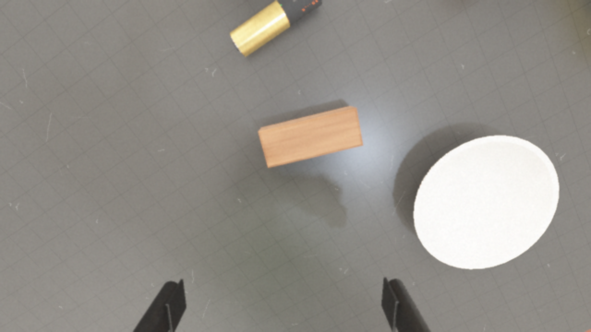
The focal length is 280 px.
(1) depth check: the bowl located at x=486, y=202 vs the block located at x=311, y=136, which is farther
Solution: Looks like the bowl.
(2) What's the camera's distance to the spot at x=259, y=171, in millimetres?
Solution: Its depth is about 180 millimetres.
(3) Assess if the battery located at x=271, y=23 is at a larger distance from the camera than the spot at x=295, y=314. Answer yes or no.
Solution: no
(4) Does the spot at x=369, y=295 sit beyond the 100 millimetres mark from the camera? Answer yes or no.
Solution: yes
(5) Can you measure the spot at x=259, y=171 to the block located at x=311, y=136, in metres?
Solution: It's about 0.046 metres.
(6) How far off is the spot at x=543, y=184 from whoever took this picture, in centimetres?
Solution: I'd estimate 16.6 centimetres.
